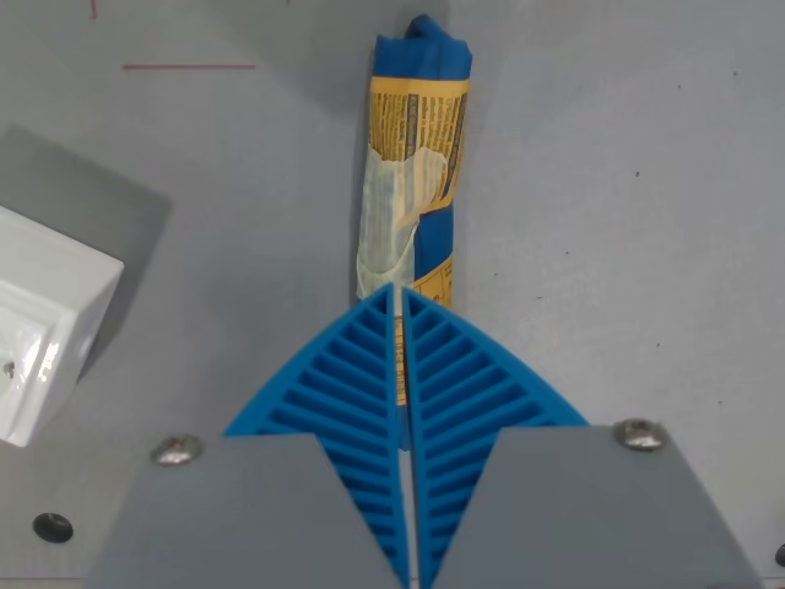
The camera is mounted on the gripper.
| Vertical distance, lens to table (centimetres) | 26.7 |
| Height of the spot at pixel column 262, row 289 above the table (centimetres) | 0.0 |
